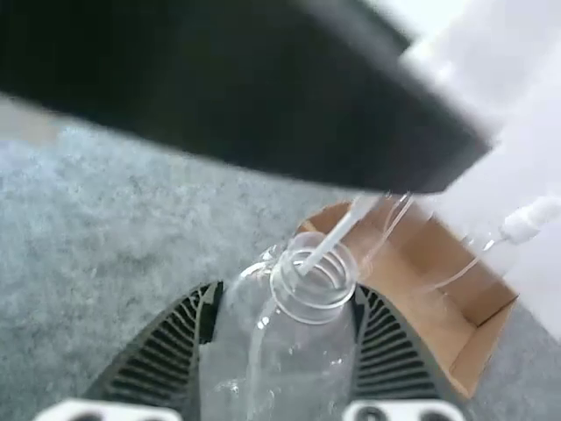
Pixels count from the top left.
Query: What's the depth to the surface at column 54, row 226? Roughly is fine. Say it as you would aloud.
Result: two hundred sixty-one millimetres
Query: Along the viewing direction, how far away is the surface at column 390, row 153? Roughly is fine. Say it as you would aloud.
Result: ninety-three millimetres
Query: From the viewpoint of this shot, is the surface at column 39, row 293 under 100 millimetres away? (yes/no)
Result: no
Query: Check whether the distance from the camera to the surface at column 131, row 188 is below 700 millimetres. (yes/no)
Result: yes
Query: what is distance of the surface at column 416, row 89 to the camera
Roughly is fine. Say it as you would aloud.
Result: eighty-three millimetres
